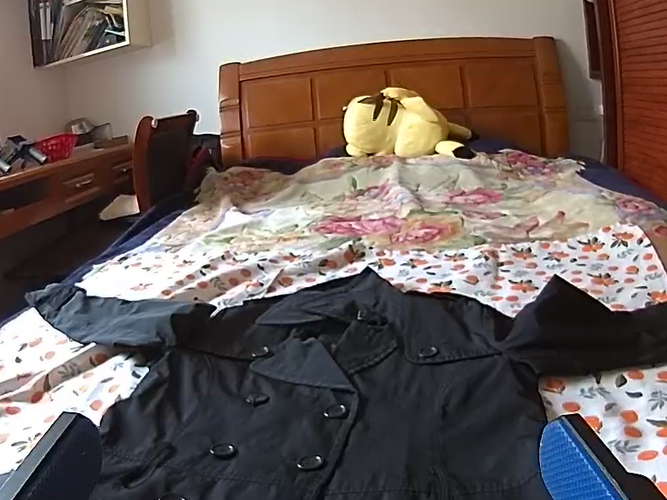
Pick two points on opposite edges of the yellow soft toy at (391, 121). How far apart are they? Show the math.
Physical span ~ 38.2 cm
Opposite edges: (343, 121), (451, 122)
Span in the image = sqrt((451 - 343)**2 + (122 - 121)**2) = 108 px
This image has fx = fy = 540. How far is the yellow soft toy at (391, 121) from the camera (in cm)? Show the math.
Distance from the camera = focal length * physical span / span in the image = 540 * 38.2 / 108 = 191.0 cm
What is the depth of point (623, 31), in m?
1.454
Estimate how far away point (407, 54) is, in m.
1.998
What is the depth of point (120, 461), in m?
0.421
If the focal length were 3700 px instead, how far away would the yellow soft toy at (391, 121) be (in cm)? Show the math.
Distance from the camera = focal length * physical span / span in the image = 3700 * 38.2 / 108 = 1308.7 cm
